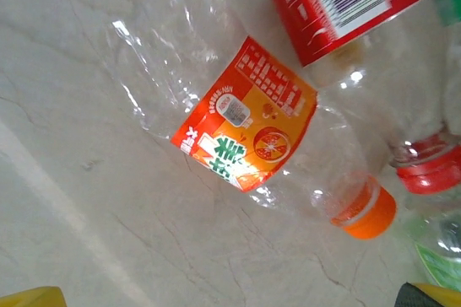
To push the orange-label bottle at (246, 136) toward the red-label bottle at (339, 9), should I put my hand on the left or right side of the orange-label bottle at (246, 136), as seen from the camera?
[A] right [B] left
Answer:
[B] left
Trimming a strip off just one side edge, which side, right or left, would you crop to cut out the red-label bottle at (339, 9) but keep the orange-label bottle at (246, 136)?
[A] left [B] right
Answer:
[B] right
